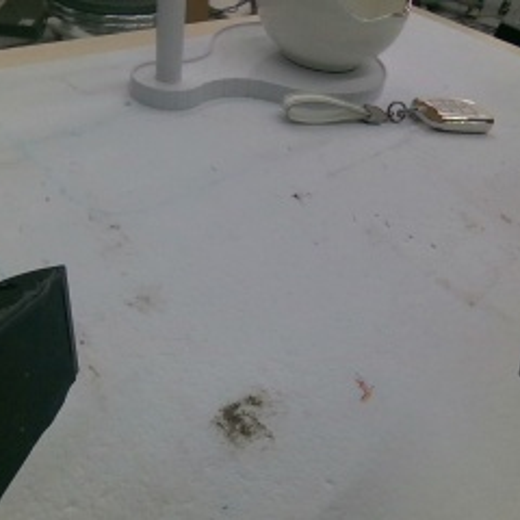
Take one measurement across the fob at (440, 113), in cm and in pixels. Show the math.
True span ≈ 7.0 cm
Edge pixels: (411, 111), (493, 119)
Apparent span = sqrt((493 - 411)^2 + (119 - 111)^2) = 82 px
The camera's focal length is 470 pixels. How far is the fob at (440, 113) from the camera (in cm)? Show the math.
Distance = focal length * true span / apparent span = 470 * 7.0 / 82 = 40.1 cm
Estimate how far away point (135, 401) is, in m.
0.19
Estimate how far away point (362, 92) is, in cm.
40.8
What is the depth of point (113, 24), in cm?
109.1
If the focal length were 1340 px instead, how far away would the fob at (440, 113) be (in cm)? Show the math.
Distance = focal length * true span / apparent span = 1340 * 7.0 / 82 = 114.4 cm
